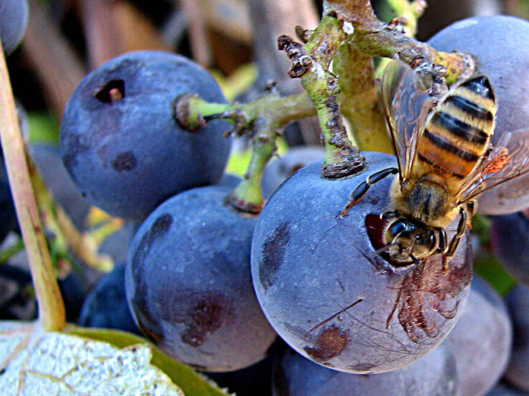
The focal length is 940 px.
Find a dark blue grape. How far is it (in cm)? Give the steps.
Location: (350, 275)
Opposite edges: (266, 204), (430, 347)
Span in the image = sqrt((430 - 266)**2 + (347 - 204)**2) = 218 px
Actual span ~ 1.6 cm
Distance = focal length * actual span / span in the image = 940 * 1.6 / 218 = 6.9 cm
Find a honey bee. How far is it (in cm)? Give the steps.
Location: (445, 161)
Opposite edges: (390, 260), (488, 80)
Span in the image = sqrt((488 - 390)**2 + (260 - 80)**2) = 205 px
Actual span ~ 1.5 cm
Distance = focal length * actual span / span in the image = 940 * 1.5 / 205 = 6.9 cm
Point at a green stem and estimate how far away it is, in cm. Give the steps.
Location: (325, 92)
Opposite edges: (322, 18), (342, 175)
Span in the image = sqrt((342 - 322)**2 + (175 - 18)**2) = 158 px
Actual span ~ 1.2 cm
Distance = focal length * actual span / span in the image = 940 * 1.2 / 158 = 7.1 cm
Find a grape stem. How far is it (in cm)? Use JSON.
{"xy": [252, 122], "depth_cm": 7.9}
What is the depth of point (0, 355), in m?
0.086
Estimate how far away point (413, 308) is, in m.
0.066
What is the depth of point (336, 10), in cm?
7.0
